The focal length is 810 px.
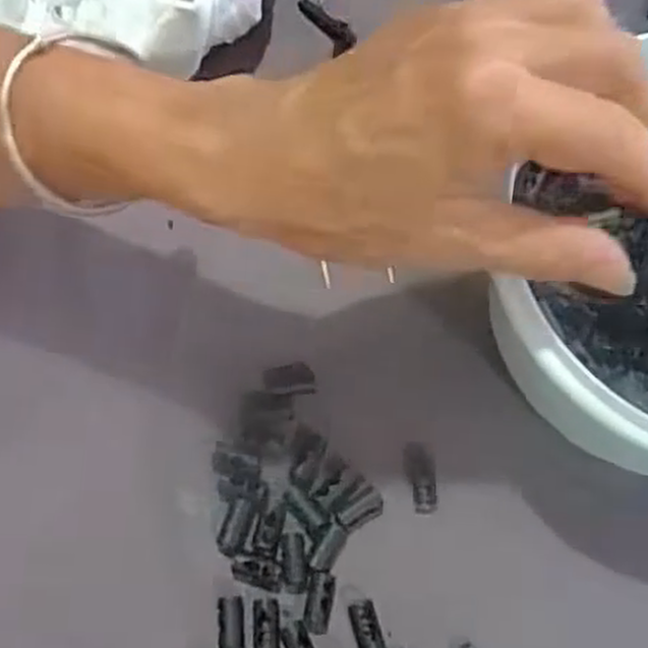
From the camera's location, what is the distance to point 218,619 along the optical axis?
0.292 m

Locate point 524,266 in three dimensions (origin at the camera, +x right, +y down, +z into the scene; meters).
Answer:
(0.058, -0.016, 0.232)

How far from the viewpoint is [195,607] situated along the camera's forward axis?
0.968ft

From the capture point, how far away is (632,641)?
28.7 centimetres

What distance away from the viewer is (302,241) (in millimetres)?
231

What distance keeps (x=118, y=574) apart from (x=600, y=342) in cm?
19.3

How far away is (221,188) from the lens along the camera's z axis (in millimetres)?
234

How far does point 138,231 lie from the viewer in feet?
1.166

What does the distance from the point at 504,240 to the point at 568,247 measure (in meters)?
0.019

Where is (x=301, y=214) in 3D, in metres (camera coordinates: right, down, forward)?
(-0.006, -0.029, 0.225)

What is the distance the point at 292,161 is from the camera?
0.725 ft

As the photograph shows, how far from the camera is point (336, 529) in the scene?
0.981 ft

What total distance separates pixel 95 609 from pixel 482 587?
14.2 centimetres

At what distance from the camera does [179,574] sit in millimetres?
299

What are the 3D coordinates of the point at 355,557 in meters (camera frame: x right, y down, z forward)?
(0.013, 0.090, 0.304)
